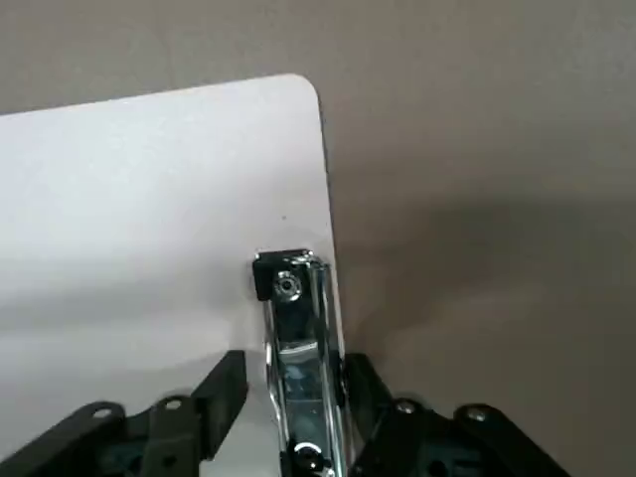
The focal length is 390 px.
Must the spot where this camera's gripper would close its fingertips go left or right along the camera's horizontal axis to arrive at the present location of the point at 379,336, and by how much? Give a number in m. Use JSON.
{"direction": "right", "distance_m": 0.031}

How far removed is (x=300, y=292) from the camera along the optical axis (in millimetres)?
137

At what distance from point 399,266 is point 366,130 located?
0.051 m

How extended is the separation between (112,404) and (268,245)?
0.230 feet

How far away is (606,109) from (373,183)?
8.2 cm

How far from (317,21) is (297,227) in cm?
7.2

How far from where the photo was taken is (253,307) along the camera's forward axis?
0.490 feet

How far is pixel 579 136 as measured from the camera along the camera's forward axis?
0.131m

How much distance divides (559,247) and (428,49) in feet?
0.276

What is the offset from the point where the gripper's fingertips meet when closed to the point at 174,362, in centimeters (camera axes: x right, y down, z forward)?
(-5.1, -0.3, 0.0)

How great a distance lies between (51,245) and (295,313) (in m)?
0.102

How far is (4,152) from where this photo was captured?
0.147 metres

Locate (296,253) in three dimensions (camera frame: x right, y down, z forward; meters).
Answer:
(-0.008, 0.004, 0.142)

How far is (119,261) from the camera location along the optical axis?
5.95 inches

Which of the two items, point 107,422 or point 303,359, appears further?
point 303,359

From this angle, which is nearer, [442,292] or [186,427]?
[186,427]

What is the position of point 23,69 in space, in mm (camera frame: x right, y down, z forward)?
(-110, -65, 142)

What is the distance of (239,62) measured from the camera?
13.6 centimetres

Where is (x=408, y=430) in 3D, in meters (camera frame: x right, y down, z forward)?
(0.022, 0.046, 0.095)

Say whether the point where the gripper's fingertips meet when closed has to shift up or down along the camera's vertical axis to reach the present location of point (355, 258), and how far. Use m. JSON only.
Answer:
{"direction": "up", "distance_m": 0.045}

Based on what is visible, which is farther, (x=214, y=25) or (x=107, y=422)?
(x=214, y=25)

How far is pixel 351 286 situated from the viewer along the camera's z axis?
14.6cm

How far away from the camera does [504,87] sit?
13.0cm

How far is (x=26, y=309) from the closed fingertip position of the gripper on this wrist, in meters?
0.115

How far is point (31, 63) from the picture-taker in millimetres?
141
